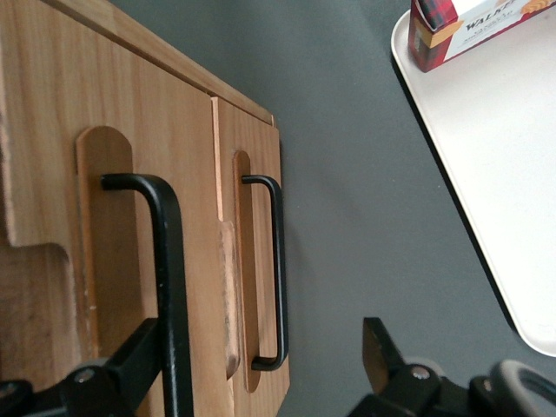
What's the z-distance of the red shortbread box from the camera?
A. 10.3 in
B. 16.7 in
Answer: A.
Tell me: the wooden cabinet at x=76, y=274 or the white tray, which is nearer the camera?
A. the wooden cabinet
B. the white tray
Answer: A.
